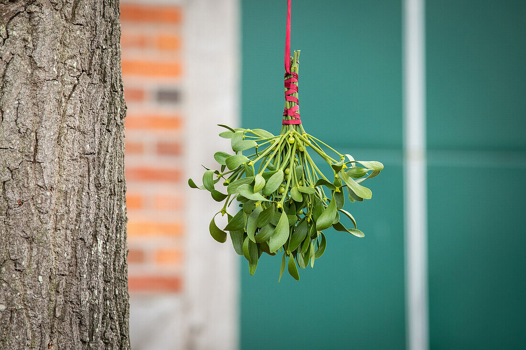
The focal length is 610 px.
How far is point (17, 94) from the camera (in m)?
0.80
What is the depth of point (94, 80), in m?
0.84
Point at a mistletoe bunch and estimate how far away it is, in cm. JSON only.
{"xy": [283, 192], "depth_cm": 82.4}
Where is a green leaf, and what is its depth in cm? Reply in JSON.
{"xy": [279, 234], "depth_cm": 79.2}
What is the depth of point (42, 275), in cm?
80.7
